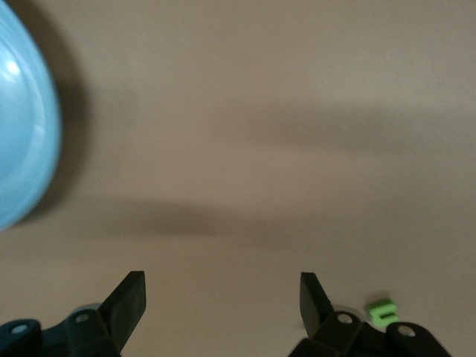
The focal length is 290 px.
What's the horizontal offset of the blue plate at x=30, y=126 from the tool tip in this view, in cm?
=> Left 14.2 centimeters
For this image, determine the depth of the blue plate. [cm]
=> 20.8 centimeters
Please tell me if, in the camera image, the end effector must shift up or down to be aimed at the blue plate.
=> Up
